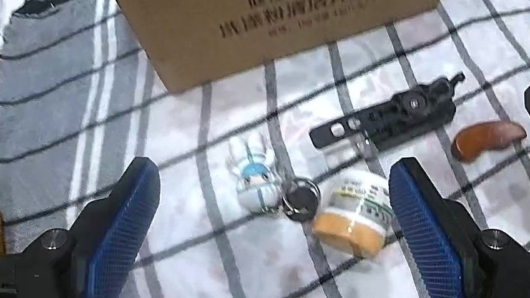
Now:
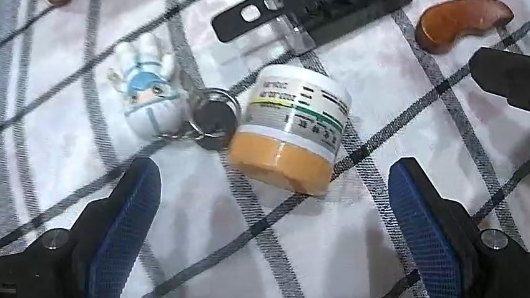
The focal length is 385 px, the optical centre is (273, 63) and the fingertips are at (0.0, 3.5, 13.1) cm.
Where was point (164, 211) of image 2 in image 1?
[254, 261]
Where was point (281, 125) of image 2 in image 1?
[353, 210]
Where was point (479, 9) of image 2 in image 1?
[501, 130]
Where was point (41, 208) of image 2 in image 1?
[152, 251]
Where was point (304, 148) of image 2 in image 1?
[368, 225]
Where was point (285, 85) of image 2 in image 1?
[360, 184]
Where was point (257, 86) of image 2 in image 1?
[338, 181]
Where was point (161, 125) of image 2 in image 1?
[266, 202]
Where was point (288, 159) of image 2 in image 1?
[356, 232]
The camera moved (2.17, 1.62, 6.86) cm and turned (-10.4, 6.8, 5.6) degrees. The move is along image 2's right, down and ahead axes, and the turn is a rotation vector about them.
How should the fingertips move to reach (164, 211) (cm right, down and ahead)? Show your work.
Same point in image 1: (254, 261)
Lens distortion: too large to triangulate
Depth by eye ≈ 15.5 cm
Right of the camera ≈ -4.8 cm
Down from the camera ≈ 6.5 cm
From the fingertips = (right, down, depth) - fingertips = (-4.8, 6.5, 15.5) - (0.0, 3.5, 13.1) = (-4.8, 3.0, 2.4) cm
Between the fingers? no
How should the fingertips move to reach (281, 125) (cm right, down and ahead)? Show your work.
Same point in image 1: (353, 210)
Lens distortion: too large to triangulate
Depth by eye ≈ 12.9 cm
Right of the camera = (x - centre x) × depth / focal length = (281 - 273) × 12.9 / 385 = 0.3 cm
Down from the camera = (y - centre y) × depth / focal length = (125 - 63) × 12.9 / 385 = 2.1 cm
From the fingertips = (right, down, depth) - fingertips = (0.3, 2.1, 12.9) - (0.0, 3.5, 13.1) = (0.3, -1.4, -0.2) cm
Between the fingers? maybe
